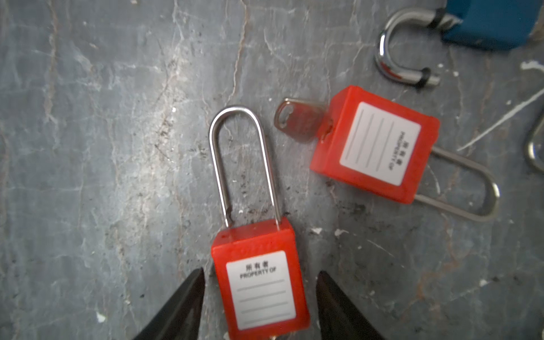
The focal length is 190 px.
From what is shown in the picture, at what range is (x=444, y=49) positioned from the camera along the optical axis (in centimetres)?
10.3

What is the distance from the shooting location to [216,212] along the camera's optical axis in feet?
0.341

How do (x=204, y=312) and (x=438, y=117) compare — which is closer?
(x=204, y=312)

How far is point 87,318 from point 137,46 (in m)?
0.139

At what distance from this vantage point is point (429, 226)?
110 mm

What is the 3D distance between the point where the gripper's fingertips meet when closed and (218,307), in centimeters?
3.3

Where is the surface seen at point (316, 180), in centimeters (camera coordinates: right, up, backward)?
(3.1, -0.5, -10.5)

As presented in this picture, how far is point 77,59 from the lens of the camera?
0.314 feet

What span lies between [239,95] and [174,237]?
0.260ft

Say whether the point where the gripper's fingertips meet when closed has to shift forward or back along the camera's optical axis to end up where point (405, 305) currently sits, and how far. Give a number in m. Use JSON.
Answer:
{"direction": "forward", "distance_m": 0.018}

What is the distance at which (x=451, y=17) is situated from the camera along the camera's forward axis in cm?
9.3

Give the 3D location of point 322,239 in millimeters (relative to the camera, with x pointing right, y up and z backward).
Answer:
(35, -37, -108)

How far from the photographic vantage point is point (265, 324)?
9.0cm

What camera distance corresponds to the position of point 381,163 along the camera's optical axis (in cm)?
8.5

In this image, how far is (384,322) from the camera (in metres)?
0.113

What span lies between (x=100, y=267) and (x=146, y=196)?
0.145 ft

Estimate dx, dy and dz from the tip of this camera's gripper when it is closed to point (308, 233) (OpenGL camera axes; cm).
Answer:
(2.8, 1.7, -1.3)

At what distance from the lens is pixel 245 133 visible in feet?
0.334

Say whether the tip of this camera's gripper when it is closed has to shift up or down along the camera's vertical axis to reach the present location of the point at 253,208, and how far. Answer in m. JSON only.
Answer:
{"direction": "up", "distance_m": 0.031}

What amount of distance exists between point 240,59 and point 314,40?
0.130 feet

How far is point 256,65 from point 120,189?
94mm

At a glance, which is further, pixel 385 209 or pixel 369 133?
pixel 385 209

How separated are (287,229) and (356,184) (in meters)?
0.037

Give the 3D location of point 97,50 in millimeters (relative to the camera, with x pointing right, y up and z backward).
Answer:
(-82, 56, -96)

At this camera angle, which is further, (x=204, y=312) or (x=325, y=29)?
(x=325, y=29)
